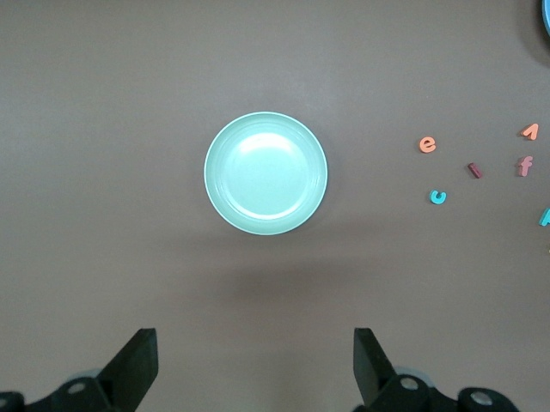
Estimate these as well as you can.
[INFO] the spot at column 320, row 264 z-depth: 0.58 m.
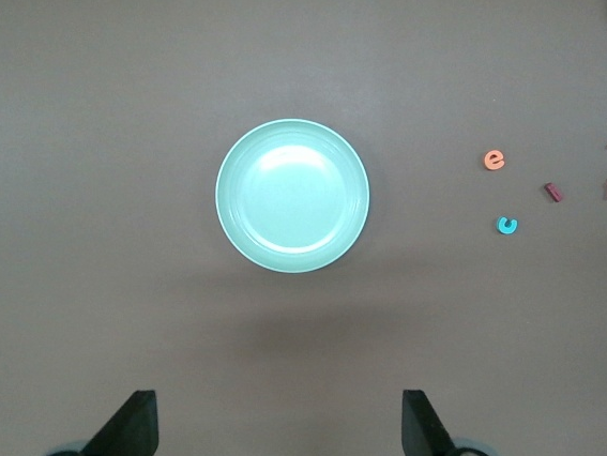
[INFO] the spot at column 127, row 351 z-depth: 0.59 m.
